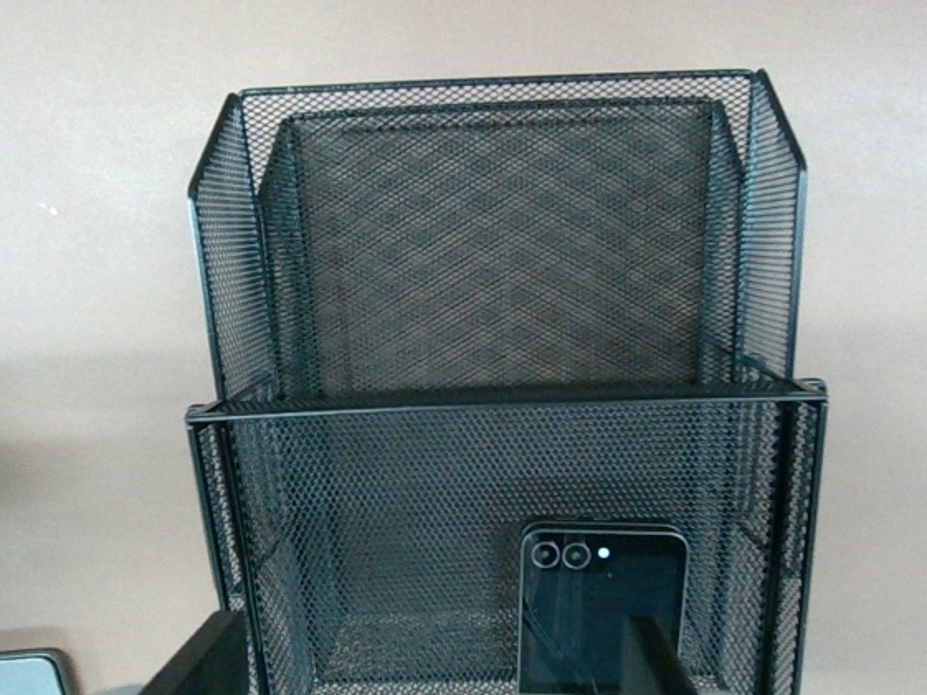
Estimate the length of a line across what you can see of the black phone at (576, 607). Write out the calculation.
Real size ~ 7.0 cm
Opposite edges: (519, 605), (682, 611)
Size in pixels = sqrt((682 - 519)**2 + (611 - 605)**2) = 163 px
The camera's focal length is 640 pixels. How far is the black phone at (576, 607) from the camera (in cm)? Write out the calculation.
Depth = focal length * real size / size in pixels = 640 * 7.0 / 163 = 27.5 cm
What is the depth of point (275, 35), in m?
0.351
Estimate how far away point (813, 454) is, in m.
0.256
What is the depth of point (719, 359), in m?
0.357
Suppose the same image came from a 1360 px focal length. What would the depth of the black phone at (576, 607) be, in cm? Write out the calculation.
Depth = focal length * real size / size in pixels = 1360 * 7.0 / 163 = 58.4 cm
